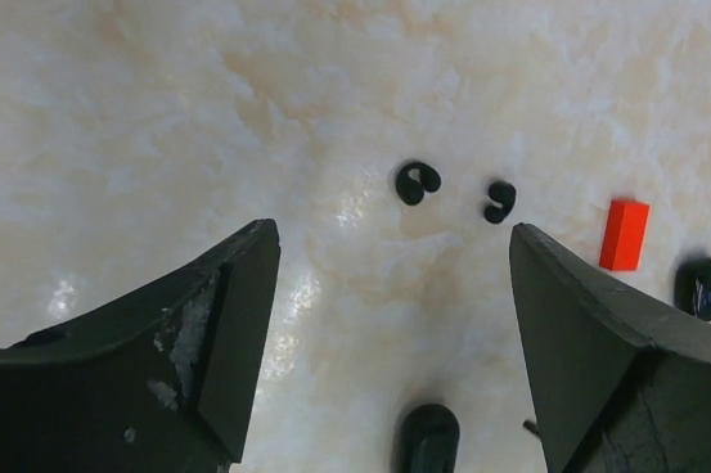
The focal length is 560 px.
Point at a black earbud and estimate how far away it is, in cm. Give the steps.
Pixel: (415, 178)
Edge pixels: (400, 198), (431, 167)
Size in the image = √((431 − 400)² + (198 − 167)²) = 44 px
Real size ≈ 2.5 cm
Depth = focal length × real size ÷ size in the image = 560 × 2.5 ÷ 44 = 31.8 cm
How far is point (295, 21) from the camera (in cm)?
28.1
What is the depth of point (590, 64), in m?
0.37
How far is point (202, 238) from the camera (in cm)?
28.0
